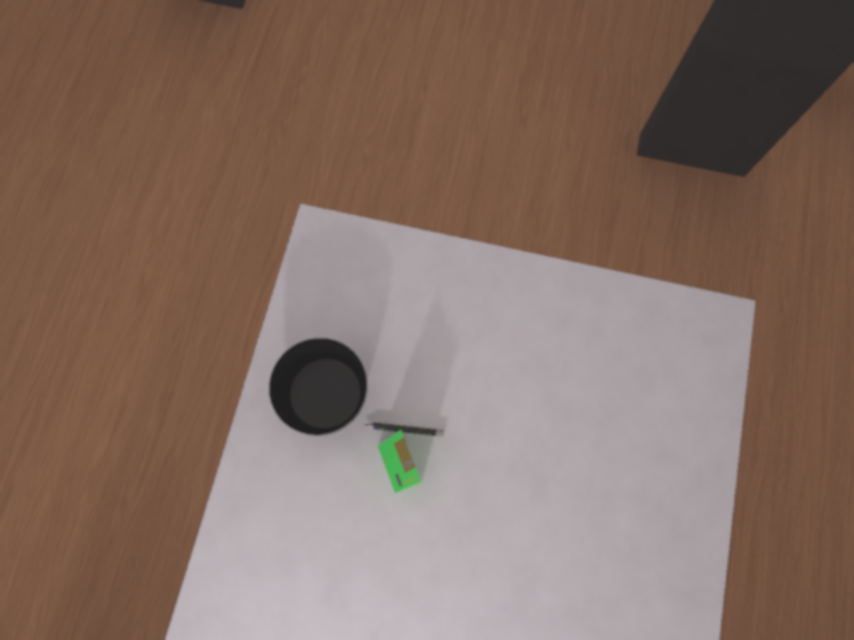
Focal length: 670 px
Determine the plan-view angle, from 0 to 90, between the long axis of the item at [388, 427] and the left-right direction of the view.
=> about 6 degrees
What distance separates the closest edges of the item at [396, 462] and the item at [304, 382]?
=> about 6.4 centimeters
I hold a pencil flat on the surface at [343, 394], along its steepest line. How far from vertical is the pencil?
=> about 90 degrees
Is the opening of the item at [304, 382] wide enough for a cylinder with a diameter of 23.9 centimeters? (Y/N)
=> N
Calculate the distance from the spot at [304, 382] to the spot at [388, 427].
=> about 17.7 centimeters
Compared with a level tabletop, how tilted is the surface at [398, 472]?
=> about 63 degrees
